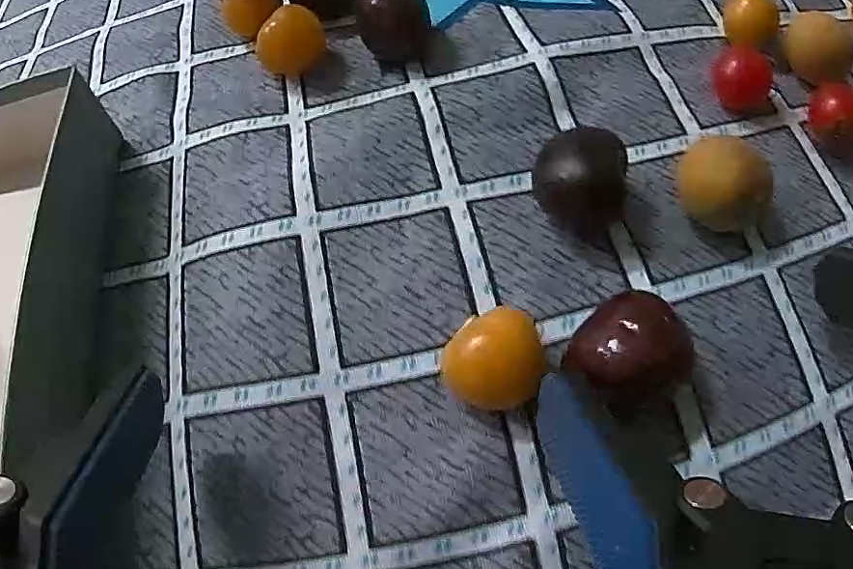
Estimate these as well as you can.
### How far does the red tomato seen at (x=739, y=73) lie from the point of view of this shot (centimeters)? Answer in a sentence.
The estimated depth of the red tomato seen at (x=739, y=73) from the camera is 14.8 cm.

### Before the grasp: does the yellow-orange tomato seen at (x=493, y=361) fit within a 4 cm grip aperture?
Yes.

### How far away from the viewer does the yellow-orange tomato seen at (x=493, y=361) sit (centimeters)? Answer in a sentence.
Relative to the camera, the yellow-orange tomato seen at (x=493, y=361) sits at a depth of 11.6 cm.

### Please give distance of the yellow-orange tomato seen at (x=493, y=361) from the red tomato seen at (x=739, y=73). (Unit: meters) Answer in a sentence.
The red tomato seen at (x=739, y=73) lies at a distance from the yellow-orange tomato seen at (x=493, y=361) of about 0.119 m.

